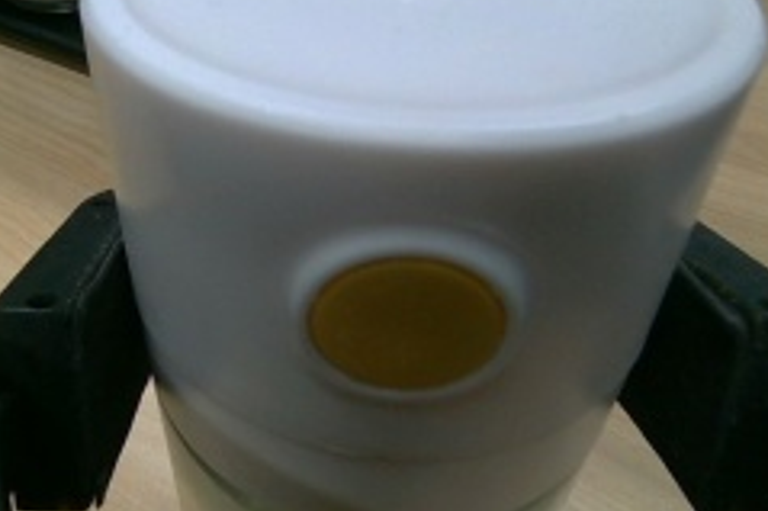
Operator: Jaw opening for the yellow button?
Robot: Approximately 0.013 meters
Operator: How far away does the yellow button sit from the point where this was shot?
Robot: Approximately 0.047 meters
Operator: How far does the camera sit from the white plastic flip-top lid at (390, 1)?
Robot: Approximately 0.052 meters
